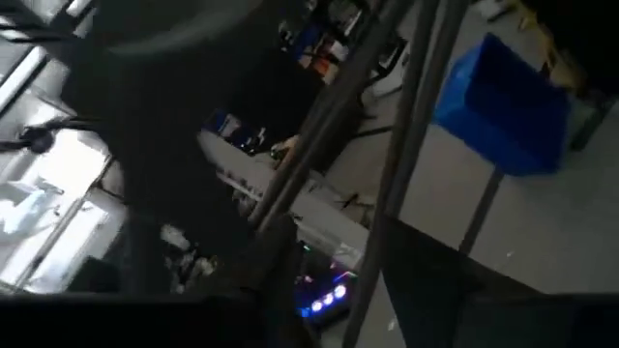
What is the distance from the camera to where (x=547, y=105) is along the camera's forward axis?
1426 millimetres

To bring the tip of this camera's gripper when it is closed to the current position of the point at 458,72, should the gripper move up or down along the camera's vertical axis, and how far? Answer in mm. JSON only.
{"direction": "up", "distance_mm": 513}

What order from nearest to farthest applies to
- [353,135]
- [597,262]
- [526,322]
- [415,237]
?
1. [526,322]
2. [415,237]
3. [597,262]
4. [353,135]

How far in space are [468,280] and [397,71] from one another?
353.0 cm

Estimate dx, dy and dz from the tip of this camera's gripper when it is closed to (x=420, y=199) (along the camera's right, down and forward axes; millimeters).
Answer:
(741, 134, 2055)

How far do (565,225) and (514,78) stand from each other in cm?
66.3

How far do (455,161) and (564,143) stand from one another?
66.9cm

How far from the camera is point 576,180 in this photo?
4.421 ft

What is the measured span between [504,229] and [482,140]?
460mm

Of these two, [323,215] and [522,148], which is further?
[522,148]

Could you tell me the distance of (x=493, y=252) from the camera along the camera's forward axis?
1.49 metres

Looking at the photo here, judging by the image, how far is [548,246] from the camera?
4.260 feet

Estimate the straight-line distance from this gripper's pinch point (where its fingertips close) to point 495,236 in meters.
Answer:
1.70

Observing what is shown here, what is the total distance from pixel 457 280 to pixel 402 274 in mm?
20

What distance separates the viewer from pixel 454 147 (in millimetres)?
2153

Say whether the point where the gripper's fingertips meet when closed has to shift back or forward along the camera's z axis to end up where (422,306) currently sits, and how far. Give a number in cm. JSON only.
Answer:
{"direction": "back", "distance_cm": 3.8}

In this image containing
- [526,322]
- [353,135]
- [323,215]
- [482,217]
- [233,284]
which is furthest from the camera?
[353,135]

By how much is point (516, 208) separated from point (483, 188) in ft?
0.83

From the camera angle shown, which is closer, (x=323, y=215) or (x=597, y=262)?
(x=323, y=215)

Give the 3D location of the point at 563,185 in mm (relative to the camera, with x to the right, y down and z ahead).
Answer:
(1126, 34, 1385)

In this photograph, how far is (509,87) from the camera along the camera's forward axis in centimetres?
135.5

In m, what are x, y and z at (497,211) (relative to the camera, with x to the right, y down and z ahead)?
(0.954, 0.173, 1.595)

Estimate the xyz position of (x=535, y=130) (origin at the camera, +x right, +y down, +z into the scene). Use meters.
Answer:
(0.995, -0.207, 1.379)

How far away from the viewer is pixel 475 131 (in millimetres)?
1391

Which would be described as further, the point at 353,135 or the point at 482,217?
the point at 353,135

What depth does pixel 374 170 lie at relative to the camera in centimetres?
288.8

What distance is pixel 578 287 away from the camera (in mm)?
1140
